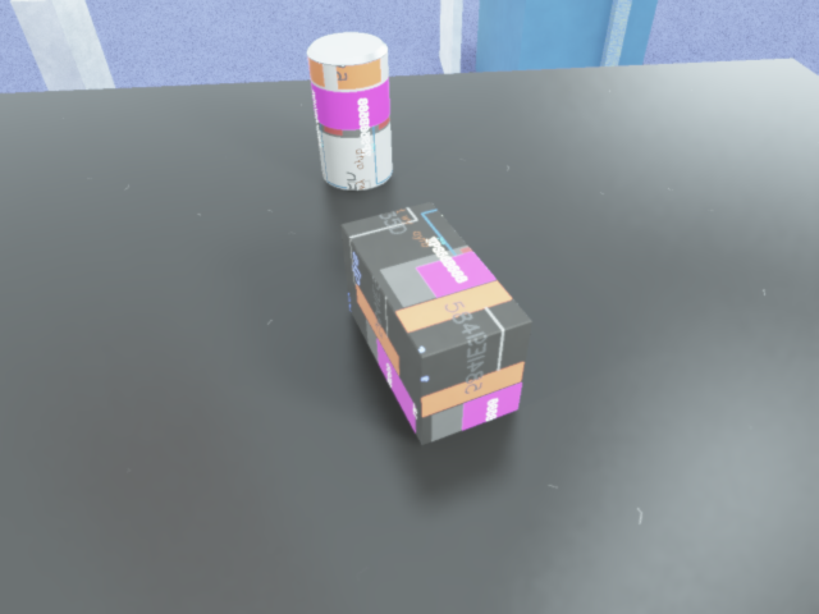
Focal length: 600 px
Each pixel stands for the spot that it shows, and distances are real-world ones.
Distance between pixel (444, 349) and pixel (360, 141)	10.9 inches
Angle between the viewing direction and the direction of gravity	47 deg
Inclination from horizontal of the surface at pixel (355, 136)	90 deg
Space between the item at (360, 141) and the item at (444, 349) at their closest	5.7 inches
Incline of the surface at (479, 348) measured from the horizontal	90 deg
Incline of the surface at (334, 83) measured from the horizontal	90 deg
